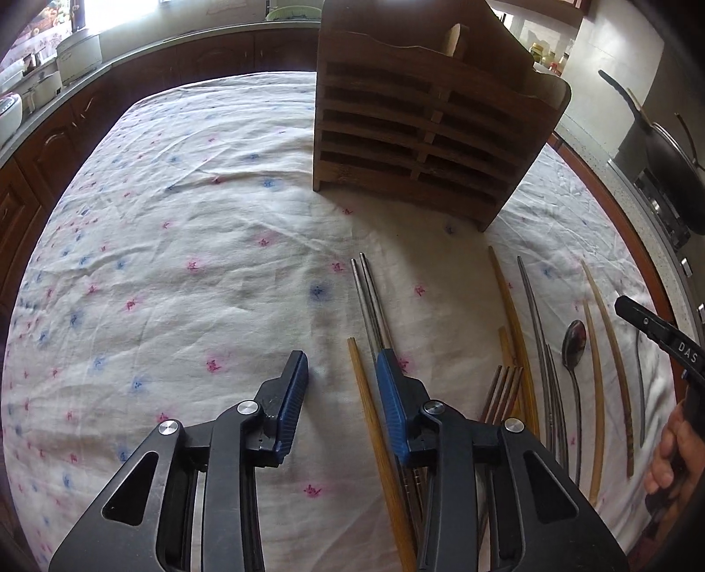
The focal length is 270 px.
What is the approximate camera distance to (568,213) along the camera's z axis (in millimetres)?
241

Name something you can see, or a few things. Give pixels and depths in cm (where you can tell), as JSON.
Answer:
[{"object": "cloth-covered table", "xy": [176, 220], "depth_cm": 16.1}, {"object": "wooden utensil holder", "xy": [432, 132], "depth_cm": 13.6}, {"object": "spoon", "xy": [575, 343]}, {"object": "wok", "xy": [674, 167]}, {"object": "wooden chopstick", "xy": [375, 431], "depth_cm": 11.3}, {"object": "fork", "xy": [502, 392], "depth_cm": 12.6}]

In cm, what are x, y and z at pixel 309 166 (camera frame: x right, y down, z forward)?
(-2.4, -9.7, 20.1)

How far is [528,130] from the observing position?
0.114 m

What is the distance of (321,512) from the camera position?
3.57 inches

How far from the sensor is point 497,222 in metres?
0.201

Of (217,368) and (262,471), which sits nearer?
(262,471)

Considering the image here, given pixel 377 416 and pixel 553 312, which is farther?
pixel 553 312

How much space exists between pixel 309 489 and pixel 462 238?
185 mm

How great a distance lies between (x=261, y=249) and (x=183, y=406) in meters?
0.098

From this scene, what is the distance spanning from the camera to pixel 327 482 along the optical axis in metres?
0.099

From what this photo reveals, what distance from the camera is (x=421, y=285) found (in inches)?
6.18

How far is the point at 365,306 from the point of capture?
146mm

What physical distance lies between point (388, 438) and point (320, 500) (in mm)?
43

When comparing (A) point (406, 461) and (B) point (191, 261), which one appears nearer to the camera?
(A) point (406, 461)

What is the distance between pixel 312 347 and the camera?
0.131 meters

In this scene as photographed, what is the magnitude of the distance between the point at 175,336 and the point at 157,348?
0.013 m

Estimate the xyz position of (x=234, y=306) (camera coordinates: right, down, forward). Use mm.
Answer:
(-55, 9, 136)
